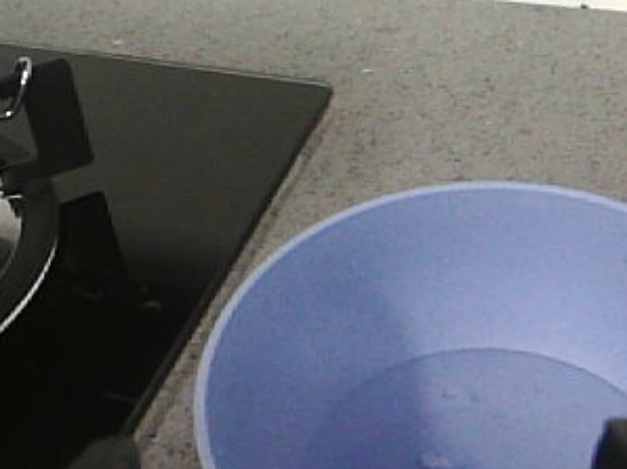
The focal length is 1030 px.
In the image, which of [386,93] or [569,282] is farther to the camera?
[386,93]

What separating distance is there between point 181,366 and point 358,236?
0.09 metres

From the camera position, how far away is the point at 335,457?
30.1cm

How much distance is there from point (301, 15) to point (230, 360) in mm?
304

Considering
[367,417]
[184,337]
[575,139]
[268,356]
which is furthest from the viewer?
[575,139]

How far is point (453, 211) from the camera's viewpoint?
307 mm

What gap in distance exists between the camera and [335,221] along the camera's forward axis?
0.29 meters

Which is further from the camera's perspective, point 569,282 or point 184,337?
point 184,337

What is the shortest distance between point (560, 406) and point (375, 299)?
0.07 meters

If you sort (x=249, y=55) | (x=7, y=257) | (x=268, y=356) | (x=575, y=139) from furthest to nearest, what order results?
1. (x=249, y=55)
2. (x=575, y=139)
3. (x=7, y=257)
4. (x=268, y=356)

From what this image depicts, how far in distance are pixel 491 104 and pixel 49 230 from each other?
0.20m

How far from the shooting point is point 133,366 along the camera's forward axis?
35.3 centimetres

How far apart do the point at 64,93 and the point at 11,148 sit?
4.7 centimetres

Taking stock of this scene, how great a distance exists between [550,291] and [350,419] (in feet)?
0.24

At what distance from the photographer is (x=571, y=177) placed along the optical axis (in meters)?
0.42

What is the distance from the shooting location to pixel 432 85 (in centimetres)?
47.8

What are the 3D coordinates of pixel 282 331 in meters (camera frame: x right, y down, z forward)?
(-0.008, 0.027, 0.290)

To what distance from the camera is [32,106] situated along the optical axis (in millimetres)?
395

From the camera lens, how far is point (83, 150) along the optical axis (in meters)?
0.42

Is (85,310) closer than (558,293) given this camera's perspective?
No

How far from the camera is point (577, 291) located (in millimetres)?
312

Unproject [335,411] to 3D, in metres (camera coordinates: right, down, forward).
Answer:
(0.007, 0.053, 0.309)

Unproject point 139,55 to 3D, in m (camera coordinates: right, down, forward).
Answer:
(-0.085, -0.088, 0.511)
